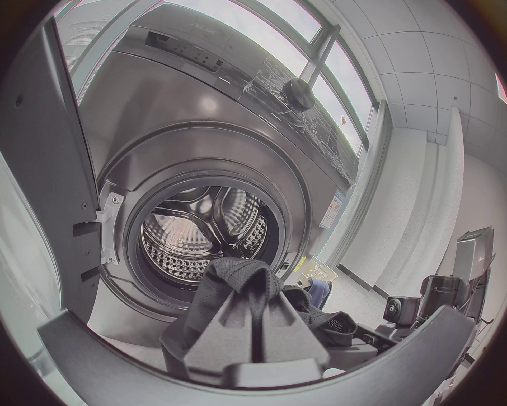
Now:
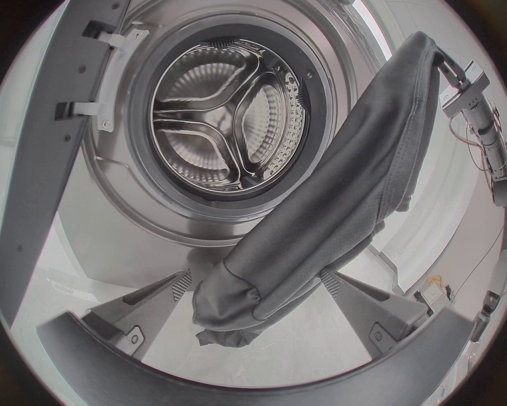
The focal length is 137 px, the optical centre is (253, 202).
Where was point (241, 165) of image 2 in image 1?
[222, 239]
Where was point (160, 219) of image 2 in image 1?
[157, 308]
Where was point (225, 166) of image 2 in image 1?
[208, 241]
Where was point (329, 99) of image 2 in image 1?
[281, 220]
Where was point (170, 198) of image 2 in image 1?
[164, 299]
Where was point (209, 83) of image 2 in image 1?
hidden
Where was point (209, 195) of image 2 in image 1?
[192, 286]
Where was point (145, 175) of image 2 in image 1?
[145, 287]
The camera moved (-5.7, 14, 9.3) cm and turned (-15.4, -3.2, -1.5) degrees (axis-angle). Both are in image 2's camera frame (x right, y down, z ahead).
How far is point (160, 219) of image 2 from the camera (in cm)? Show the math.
Same point in image 1: (157, 308)
Lens distortion: too large to triangulate
Depth by eye ≈ 19.8 cm
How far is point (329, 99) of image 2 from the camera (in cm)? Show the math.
Same point in image 1: (281, 220)
Lens distortion: too large to triangulate
Depth by eye ≈ 18.2 cm
